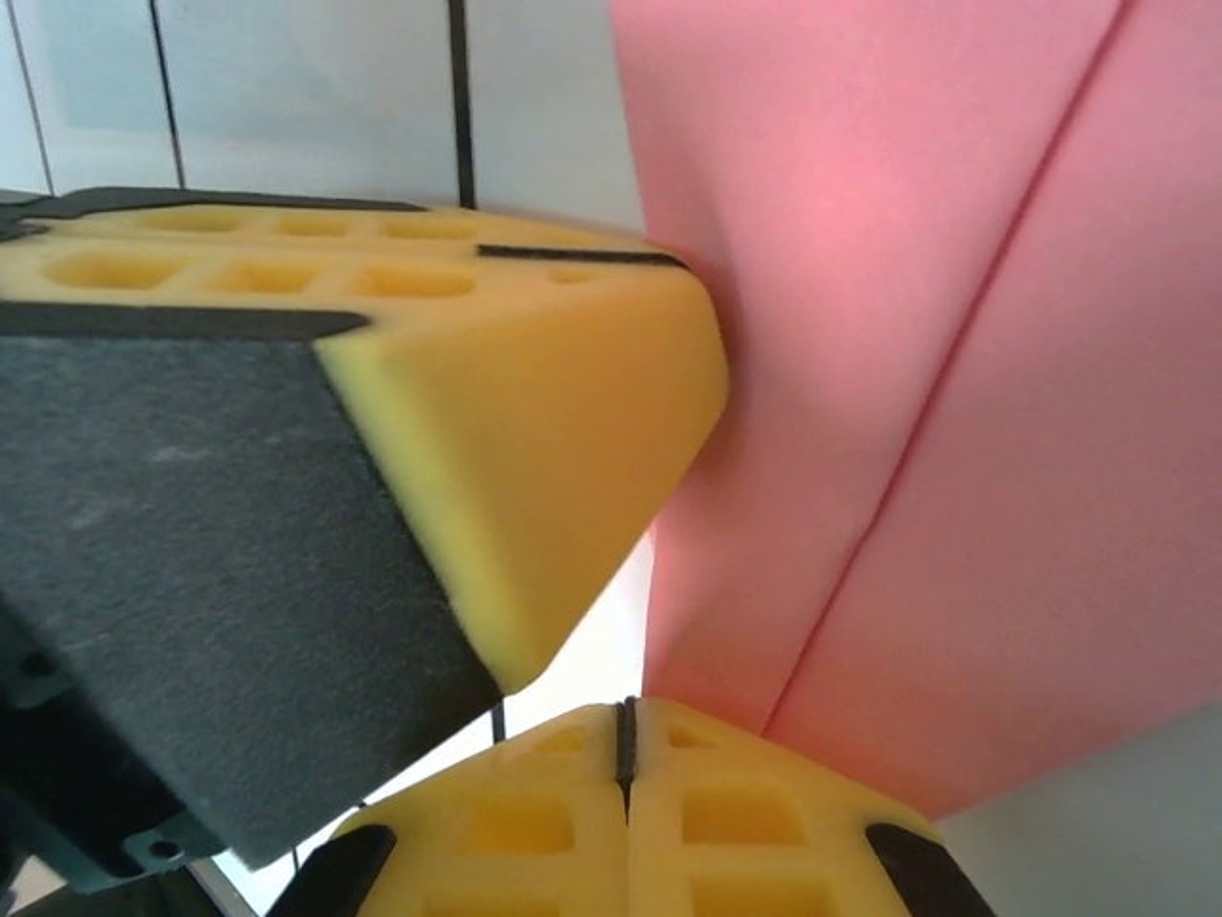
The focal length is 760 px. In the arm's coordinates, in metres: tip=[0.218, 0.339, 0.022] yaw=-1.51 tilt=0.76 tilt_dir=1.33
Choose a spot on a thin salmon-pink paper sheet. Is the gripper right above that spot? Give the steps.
Thin salmon-pink paper sheet: at (940, 572)
Going straight down, the gripper lands at: (679, 708)
Offset right in the image ~ 0.032 m
Offset up in the image ~ 0.027 m
Image right, in the arm's axes = (cos(yaw), sin(yaw)) = (cos(-1.51), sin(-1.51)) = (0.061, -0.998)
Image up, in the arm's axes = (-sin(yaw), cos(yaw)) = (0.998, 0.061)
Move = offset right * image right + offset up * image up = 0.032 * (0.061, -0.998) + 0.027 * (0.998, 0.061) = (0.029, -0.030) m
Goal = tip + move = (0.218, 0.339) + (0.029, -0.030) = (0.247, 0.309) m
Length of the move = sqrt(0.029**2 + (-0.030)**2) = 0.042 m
Lined up (within 0.02 m)? 0.042 >= 0.02, so no
